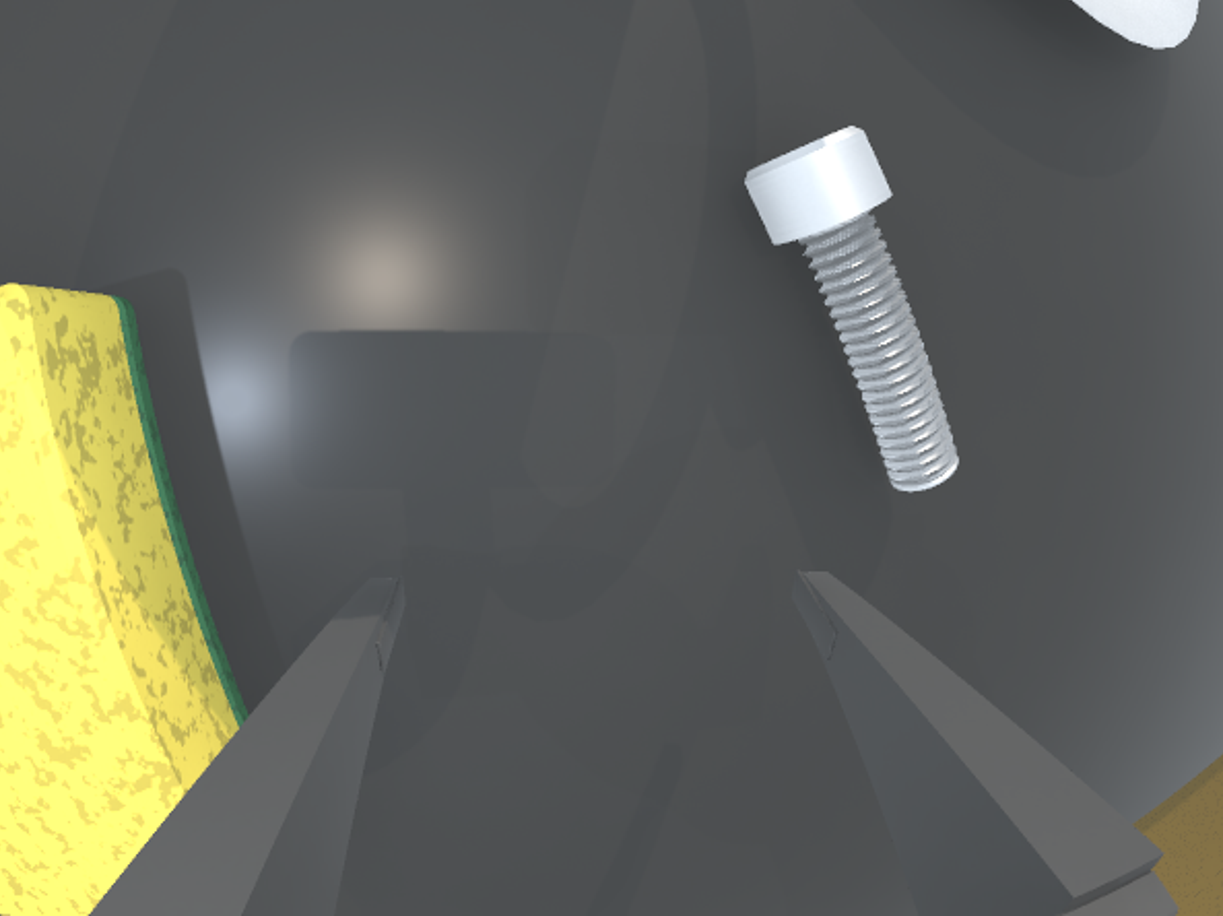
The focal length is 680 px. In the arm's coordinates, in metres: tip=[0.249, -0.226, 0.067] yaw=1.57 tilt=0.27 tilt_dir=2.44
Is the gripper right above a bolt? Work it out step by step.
Bolt: at (861, 296)
Going straight down, the gripper lands at: (576, 553)
Offset right in the picture ~ 0.048 m
Offset up in the picture ~ 0.049 m
Picture right, in the arm's axes = (cos(yaw), sin(yaw)) = (cos(1.57), sin(1.57)) = (0.001, 1.000)
Picture up, in the arm's axes = (-sin(yaw), cos(yaw)) = (-1.000, 0.001)
Move = offset right * picture right + offset up * picture up = 0.048 * (0.001, 1.000) + 0.049 * (-1.000, 0.001) = (-0.049, 0.048) m
Goal = tip + move = (0.249, -0.226) + (-0.049, 0.048) = (0.200, -0.178) m
Distance to move = sqrt((-0.049)**2 + 0.048**2) = 0.069 m
Lined up (within 0.02 m)? 0.069 >= 0.02, so no
